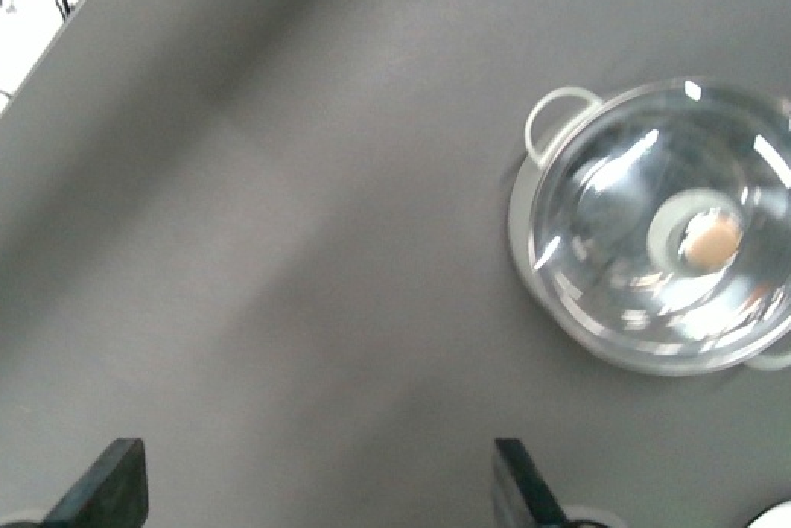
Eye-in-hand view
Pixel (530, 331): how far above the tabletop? Relative to the tabletop, the height of pixel (530, 331) is 0 millimeters.
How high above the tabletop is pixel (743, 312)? Pixel (743, 312) is 125 millimeters above the tabletop.
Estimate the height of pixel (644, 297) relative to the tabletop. Measured up from the tabletop, pixel (644, 297) is at 40 millimeters.
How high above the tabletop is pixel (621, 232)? Relative to the tabletop, the height of pixel (621, 232) is 22 millimeters.
